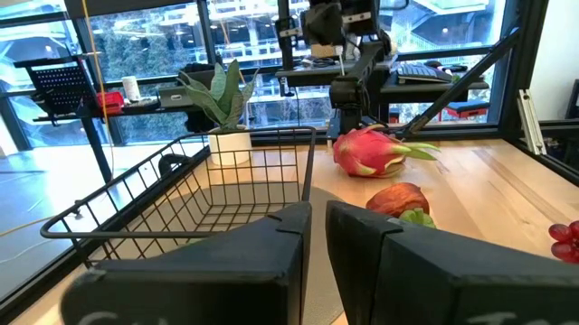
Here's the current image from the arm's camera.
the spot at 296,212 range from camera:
0.08m
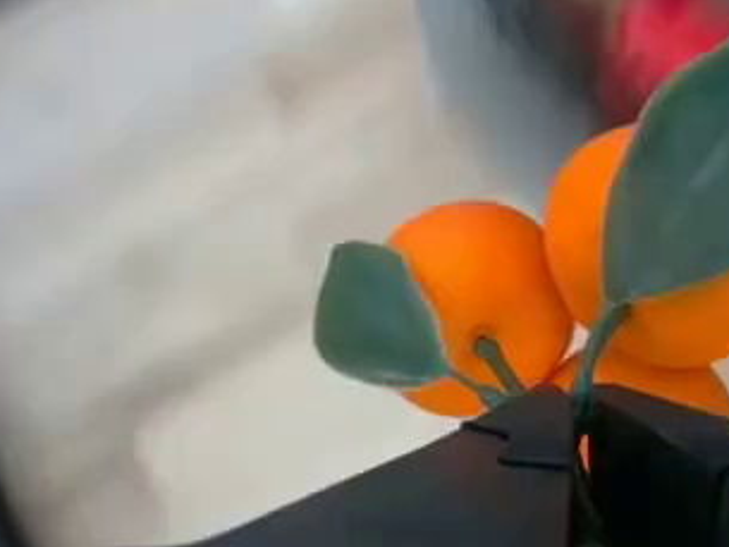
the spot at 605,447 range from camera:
0.09m
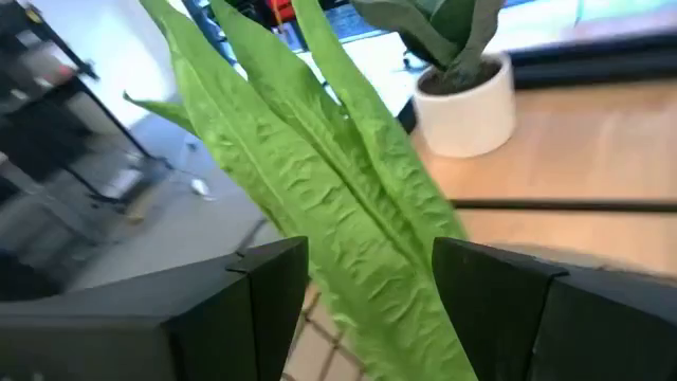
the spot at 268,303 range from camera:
0.07m
